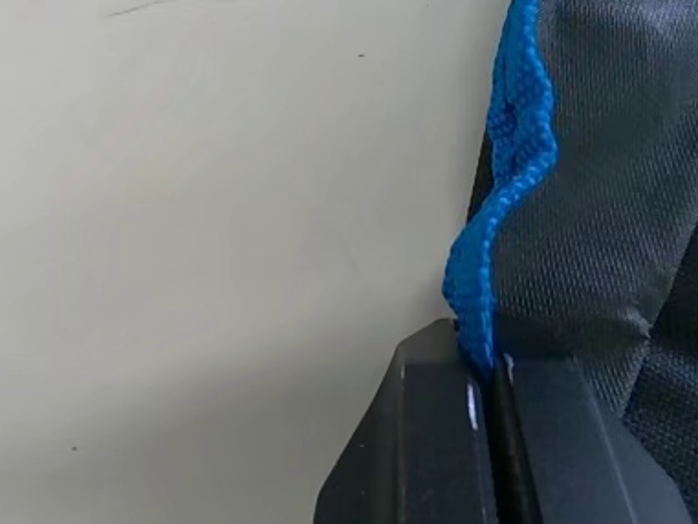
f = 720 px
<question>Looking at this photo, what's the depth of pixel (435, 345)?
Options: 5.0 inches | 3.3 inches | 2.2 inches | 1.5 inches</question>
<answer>3.3 inches</answer>
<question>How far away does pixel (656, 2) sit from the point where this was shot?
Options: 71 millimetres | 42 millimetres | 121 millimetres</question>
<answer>121 millimetres</answer>
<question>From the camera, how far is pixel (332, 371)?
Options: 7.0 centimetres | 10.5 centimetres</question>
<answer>10.5 centimetres</answer>
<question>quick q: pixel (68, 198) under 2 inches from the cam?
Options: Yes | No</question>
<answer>No</answer>
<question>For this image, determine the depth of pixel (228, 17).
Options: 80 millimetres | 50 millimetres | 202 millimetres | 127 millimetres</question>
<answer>127 millimetres</answer>
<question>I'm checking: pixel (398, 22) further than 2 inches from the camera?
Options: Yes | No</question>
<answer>Yes</answer>
